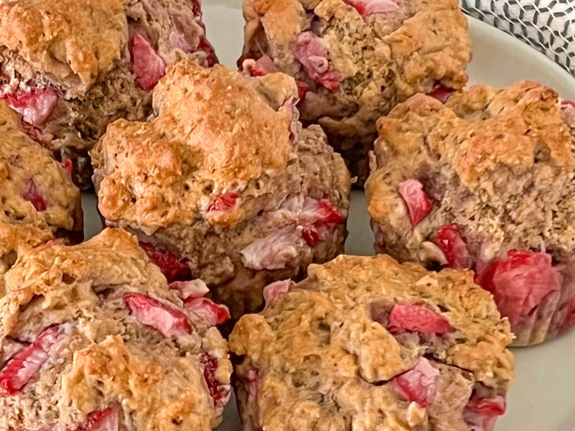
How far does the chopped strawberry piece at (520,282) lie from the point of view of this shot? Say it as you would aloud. Nineteen inches.
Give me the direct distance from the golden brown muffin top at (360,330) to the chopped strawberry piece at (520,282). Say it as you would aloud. Two inches.
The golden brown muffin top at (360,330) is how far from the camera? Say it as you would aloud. Eighteen inches.
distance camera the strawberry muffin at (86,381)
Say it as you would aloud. Seventeen inches.
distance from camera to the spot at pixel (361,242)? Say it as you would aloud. Twenty-one inches.
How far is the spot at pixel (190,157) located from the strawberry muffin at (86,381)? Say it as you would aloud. Three inches.
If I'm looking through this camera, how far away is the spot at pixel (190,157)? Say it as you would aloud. Eighteen inches.
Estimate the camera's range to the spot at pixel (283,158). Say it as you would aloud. Eighteen inches.
